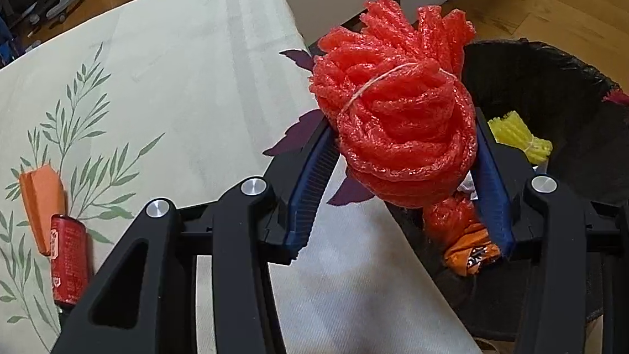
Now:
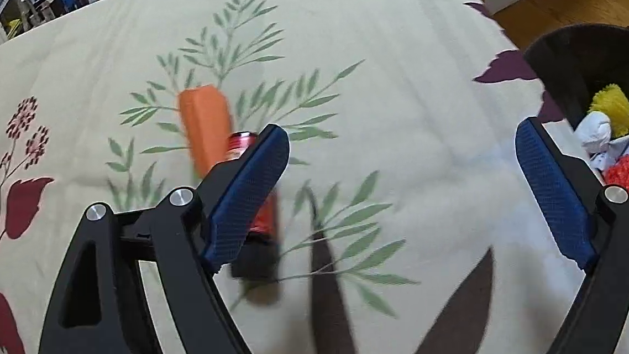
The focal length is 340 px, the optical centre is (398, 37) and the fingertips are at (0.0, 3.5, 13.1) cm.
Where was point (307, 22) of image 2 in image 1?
[130, 91]
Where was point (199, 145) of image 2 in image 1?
[37, 225]
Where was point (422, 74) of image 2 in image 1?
[213, 145]
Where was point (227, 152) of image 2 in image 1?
[50, 232]
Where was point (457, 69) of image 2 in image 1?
[249, 137]
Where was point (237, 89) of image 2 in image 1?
[72, 166]
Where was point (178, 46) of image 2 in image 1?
[40, 121]
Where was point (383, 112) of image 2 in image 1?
[171, 191]
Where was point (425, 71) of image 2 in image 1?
[216, 143]
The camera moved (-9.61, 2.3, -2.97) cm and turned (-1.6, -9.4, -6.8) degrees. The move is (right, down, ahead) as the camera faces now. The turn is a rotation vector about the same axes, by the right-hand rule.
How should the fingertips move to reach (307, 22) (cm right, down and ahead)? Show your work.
In image 1: (130, 91)
Lens distortion: too large to triangulate
Depth by eye ≈ 24.4 cm
Right of the camera ≈ -6.7 cm
Down from the camera ≈ -1.0 cm
Offset = (right, down, depth) - fingertips = (-6.7, -1.0, 24.4) - (0.0, 3.5, 13.1) = (-6.7, -4.5, 11.3) cm
Between the fingers? no
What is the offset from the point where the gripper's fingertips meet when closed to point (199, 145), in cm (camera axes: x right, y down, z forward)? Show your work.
In image 1: (37, 225)
Lens distortion: too large to triangulate
Depth by eye ≈ 14.0 cm
Right of the camera ≈ -9.8 cm
Down from the camera ≈ 5.3 cm
Offset = (right, down, depth) - fingertips = (-9.8, 5.3, 14.0) - (0.0, 3.5, 13.1) = (-9.8, 1.8, 0.9) cm
Between the fingers? no
